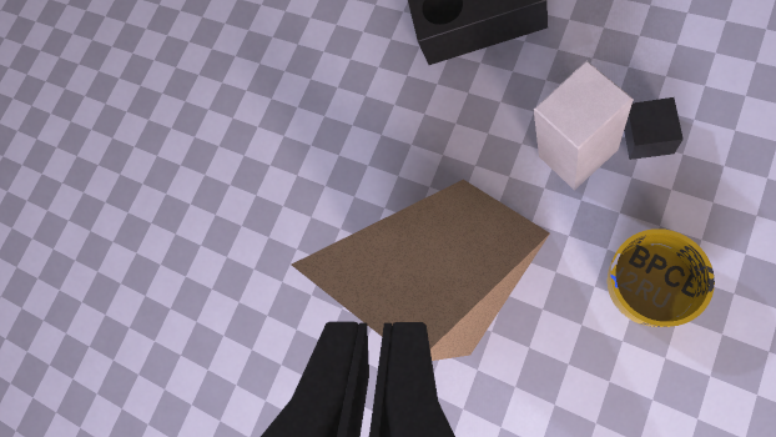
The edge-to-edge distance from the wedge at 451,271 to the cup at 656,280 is 36mm.
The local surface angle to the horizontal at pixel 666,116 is 0°.
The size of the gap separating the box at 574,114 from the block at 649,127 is 5mm.
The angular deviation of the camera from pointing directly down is 21°.
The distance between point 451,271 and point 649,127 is 136mm.
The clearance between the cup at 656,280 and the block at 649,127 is 47mm.
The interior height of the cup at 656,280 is 30mm.
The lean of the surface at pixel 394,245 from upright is 33°.
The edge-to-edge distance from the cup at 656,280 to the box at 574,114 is 41mm.
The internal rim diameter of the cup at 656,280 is 41mm.
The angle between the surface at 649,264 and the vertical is 90°.
